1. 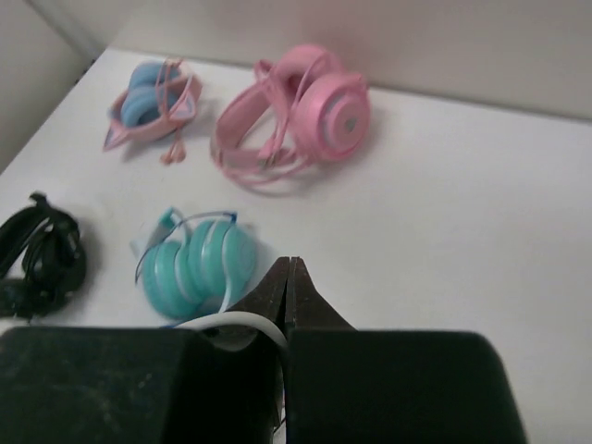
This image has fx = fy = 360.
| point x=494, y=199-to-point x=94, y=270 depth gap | 104 millimetres |
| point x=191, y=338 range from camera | 35 millimetres |
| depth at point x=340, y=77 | 419 millimetres |
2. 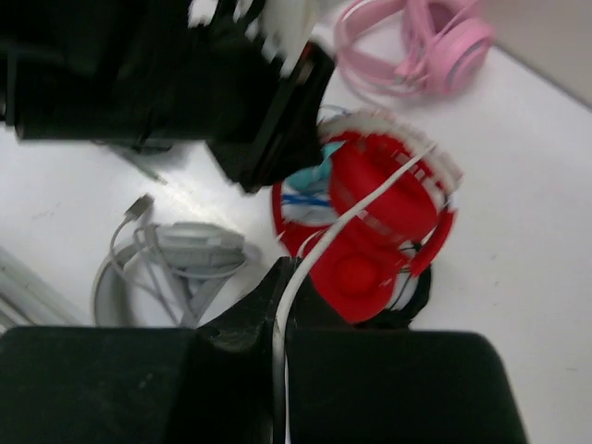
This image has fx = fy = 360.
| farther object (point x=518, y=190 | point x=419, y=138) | point x=518, y=190 |
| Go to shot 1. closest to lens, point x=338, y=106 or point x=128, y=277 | point x=338, y=106 |
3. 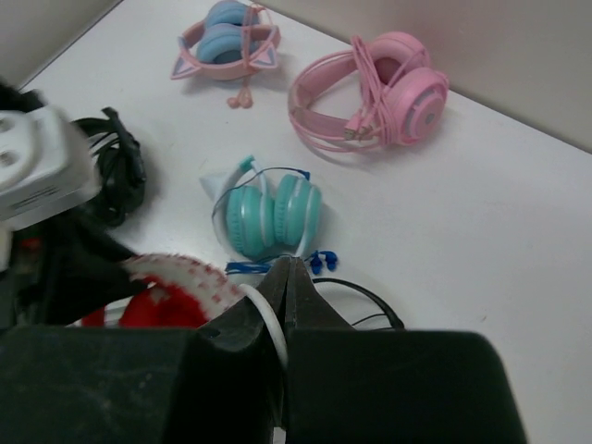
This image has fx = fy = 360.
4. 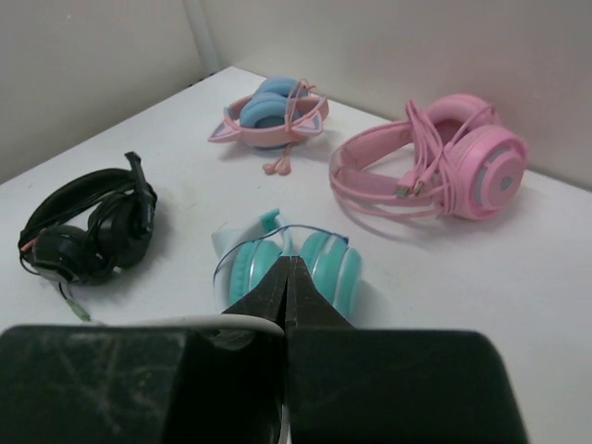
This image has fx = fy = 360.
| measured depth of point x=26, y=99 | 605 millimetres |
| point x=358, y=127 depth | 581 millimetres |
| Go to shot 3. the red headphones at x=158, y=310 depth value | 256 millimetres |
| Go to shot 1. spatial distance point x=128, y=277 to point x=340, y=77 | 378 millimetres |
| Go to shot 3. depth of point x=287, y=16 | 651 millimetres |
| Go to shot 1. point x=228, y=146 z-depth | 514 millimetres |
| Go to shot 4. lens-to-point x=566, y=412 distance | 283 millimetres |
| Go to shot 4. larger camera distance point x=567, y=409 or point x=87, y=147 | point x=87, y=147 |
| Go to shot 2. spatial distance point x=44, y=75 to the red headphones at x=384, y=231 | 208 millimetres |
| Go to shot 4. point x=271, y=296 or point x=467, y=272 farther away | point x=467, y=272 |
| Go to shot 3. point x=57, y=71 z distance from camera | 634 millimetres |
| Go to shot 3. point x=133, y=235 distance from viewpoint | 509 millimetres |
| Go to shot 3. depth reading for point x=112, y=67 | 630 millimetres |
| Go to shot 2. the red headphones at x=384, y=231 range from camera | 259 millimetres |
